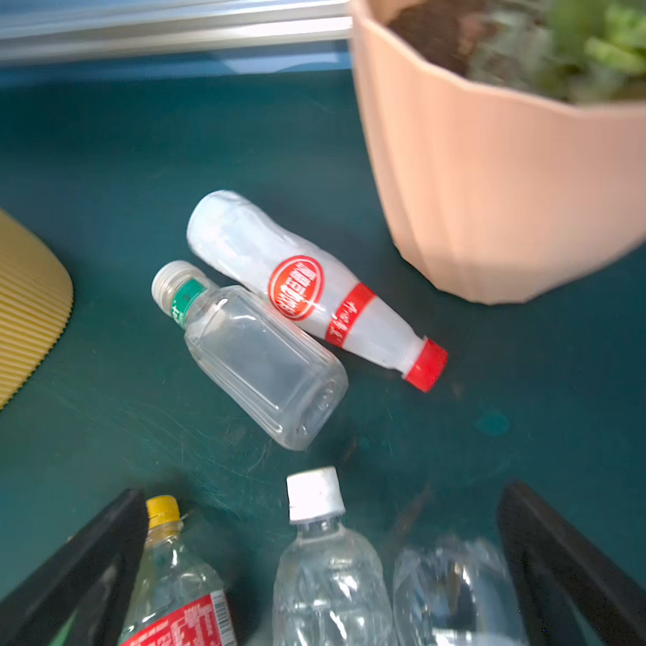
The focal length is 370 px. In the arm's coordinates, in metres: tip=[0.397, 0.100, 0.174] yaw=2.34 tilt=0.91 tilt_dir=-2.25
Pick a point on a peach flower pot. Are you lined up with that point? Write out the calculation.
Peach flower pot: at (520, 185)
Where the gripper would land if lowered vertically: (347, 488)
Offset right in the image ≈ 0.078 m
Offset up in the image ≈ 0.097 m
Image right, in the arm's axes = (cos(yaw), sin(yaw)) = (cos(2.34), sin(2.34)) = (-0.696, 0.718)
Image up, in the arm's axes = (-sin(yaw), cos(yaw)) = (-0.718, -0.696)
Move = offset right × image right + offset up × image up = 0.078 × (-0.696, 0.718) + 0.097 × (-0.718, -0.696) = (-0.124, -0.012) m
New position = tip + move = (0.397, 0.100) + (-0.124, -0.012) = (0.273, 0.088) m
Distance to move = √((-0.124)² + (-0.012)²) = 0.125 m
Lined up (within 0.02 m)? 0.125 ≥ 0.02, so no
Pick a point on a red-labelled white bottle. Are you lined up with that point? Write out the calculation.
Red-labelled white bottle: at (314, 291)
Where the gripper would land if lowered vertically: (347, 488)
Offset right in the image ≈ -0.014 m
Offset up in the image ≈ 0.111 m
Image right, in the arm's axes = (cos(yaw), sin(yaw)) = (cos(2.34), sin(2.34)) = (-0.696, 0.718)
Image up, in the arm's axes = (-sin(yaw), cos(yaw)) = (-0.718, -0.696)
Move = offset right × image right + offset up × image up = -0.014 × (-0.696, 0.718) + 0.111 × (-0.718, -0.696) = (-0.070, -0.087) m
New position = tip + move = (0.397, 0.100) + (-0.070, -0.087) = (0.327, 0.013) m
Distance to move = √((-0.070)² + (-0.087)²) = 0.112 m
Lined up (within 0.02 m)? 0.112 ≥ 0.02, so no
